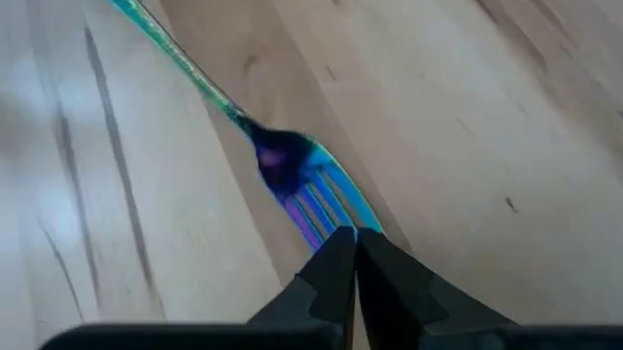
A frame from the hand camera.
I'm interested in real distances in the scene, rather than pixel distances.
Q1. Any idea how far the spot at pixel [57, 129] is from the spot at pixel [546, 243]?
A1. A string stretched from the spot at pixel [57, 129] to the spot at pixel [546, 243] would measure 21.6 cm.

Q2. is the spot at pixel [392, 54] closer than 7.8 cm to the camera
Answer yes or no.
A2. No

Q3. which one is more distant the spot at pixel [609, 4] or the spot at pixel [357, 62]
A3. Checking the spot at pixel [609, 4] against the spot at pixel [357, 62], the farther from the camera turns out to be the spot at pixel [357, 62].

Q4. Which is nearest the camera out of the spot at pixel [546, 243] and the spot at pixel [57, 129]?
A4. Depth-wise, of the spot at pixel [546, 243] and the spot at pixel [57, 129], the nearer is the spot at pixel [546, 243].

Q5. distance from camera to the spot at pixel [105, 298]?
A5. The camera sees the spot at pixel [105, 298] at a depth of 16.6 cm.

